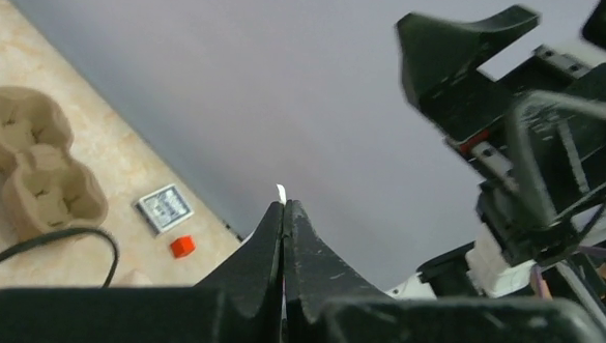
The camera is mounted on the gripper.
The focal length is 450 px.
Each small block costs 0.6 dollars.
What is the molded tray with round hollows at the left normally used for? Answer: Holding drinks cups
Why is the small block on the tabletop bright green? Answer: The small block isn't green; it's red.
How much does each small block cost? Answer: Each small block costs 0.6 dollars.
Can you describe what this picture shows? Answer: A tilted wrist-camera view shows a dark gripper over a pale tabletop with a few small objects, next to a plain grey surface and a blurry piece of dark machinery.
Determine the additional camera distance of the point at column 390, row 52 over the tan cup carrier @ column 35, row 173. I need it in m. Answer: 0.172
